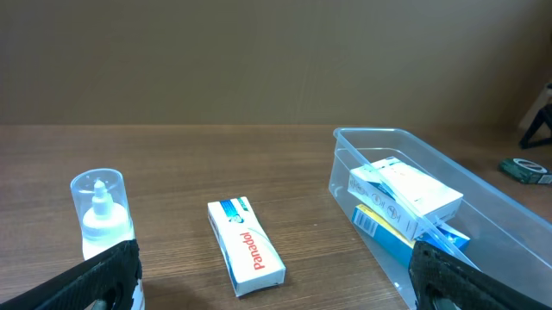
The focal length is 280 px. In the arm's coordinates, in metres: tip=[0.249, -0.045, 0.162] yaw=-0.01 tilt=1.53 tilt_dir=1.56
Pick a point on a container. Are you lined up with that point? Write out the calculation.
Container: at (509, 250)
Where the gripper would land if it went straight down: below the picture
Error right in the picture ≈ 0.256 m
Error up in the picture ≈ 0.147 m
Picture right, in the arm's axes = (cos(yaw), sin(yaw)) = (cos(-0.01), sin(-0.01)) = (1.000, -0.010)
Picture up, in the arm's axes = (-sin(yaw), cos(yaw)) = (0.010, 1.000)
Move = error right · picture right + error up · picture up = 0.256 · (1.000, -0.010) + 0.147 · (0.010, 1.000) = (0.257, 0.144) m
Target = tip + move = (0.249, -0.045) + (0.257, 0.144) = (0.506, 0.099) m
Length of the move = √(0.257² + 0.144²) = 0.295 m
Lined up (within 0.02 m)? 0.295 ≥ 0.02, so no
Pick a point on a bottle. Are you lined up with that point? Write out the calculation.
Bottle: at (98, 192)
Where the gripper would land if it went straight down: below the picture
Error right in the picture ≈ -0.115 m
Error up in the picture ≈ 0.080 m
Picture right, in the arm's axes = (cos(yaw), sin(yaw)) = (cos(-0.01), sin(-0.01)) = (1.000, -0.010)
Picture up, in the arm's axes = (-sin(yaw), cos(yaw)) = (0.010, 1.000)
Move = error right · picture right + error up · picture up = -0.115 · (1.000, -0.010) + 0.080 · (0.010, 1.000) = (-0.114, 0.081) m
Target = tip + move = (0.249, -0.045) + (-0.114, 0.081) = (0.135, 0.036) m
Length of the move = √((-0.114)² + 0.081²) = 0.140 m
Lined up (within 0.02 m)? 0.140 ≥ 0.02, so no
